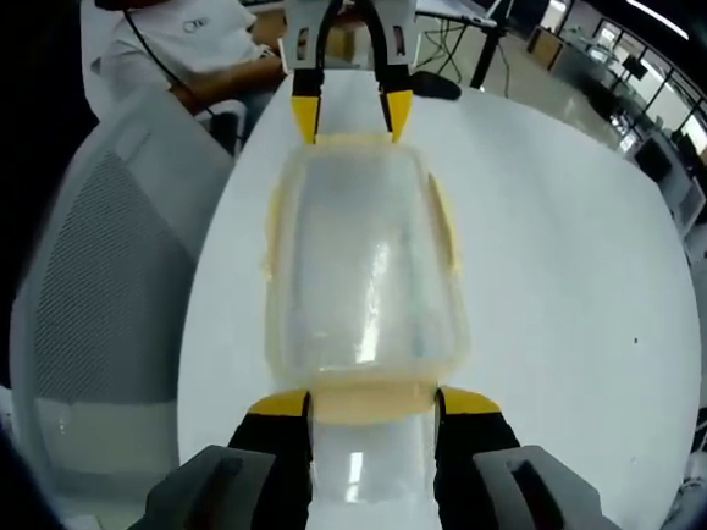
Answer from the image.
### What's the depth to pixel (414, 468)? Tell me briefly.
Around 170 mm.

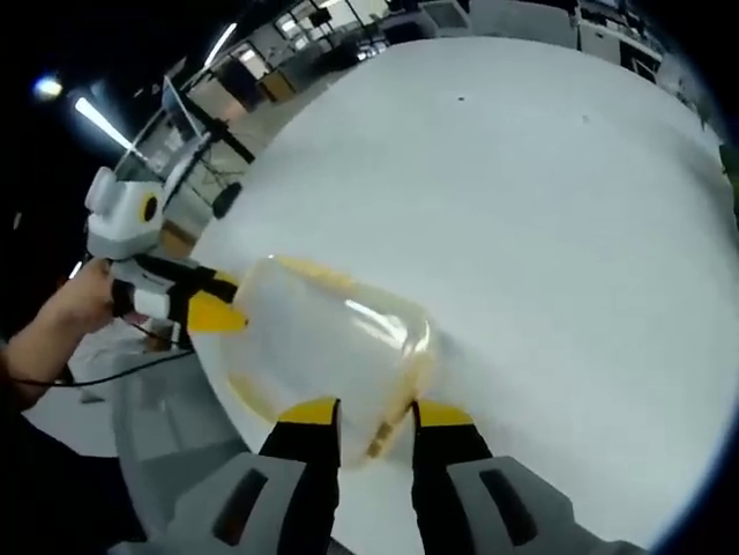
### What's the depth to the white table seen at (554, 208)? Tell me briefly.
Around 185 mm.

